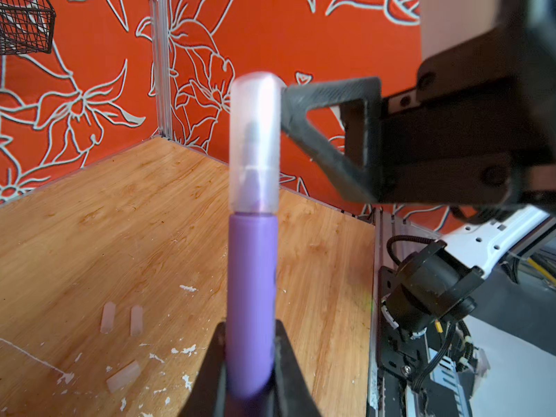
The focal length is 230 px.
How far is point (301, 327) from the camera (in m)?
0.371
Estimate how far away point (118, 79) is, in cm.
63.6
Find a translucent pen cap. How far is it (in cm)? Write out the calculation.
Pixel: (258, 87)
Edges: (229, 141), (280, 143)
Apparent span = √((280 − 229)² + (143 − 141)²) = 51 px
Physical span ≈ 1.4 cm
Depth = focal length × physical span / apparent span = 230 × 1.4 / 51 = 6.3 cm
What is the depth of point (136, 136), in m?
0.756
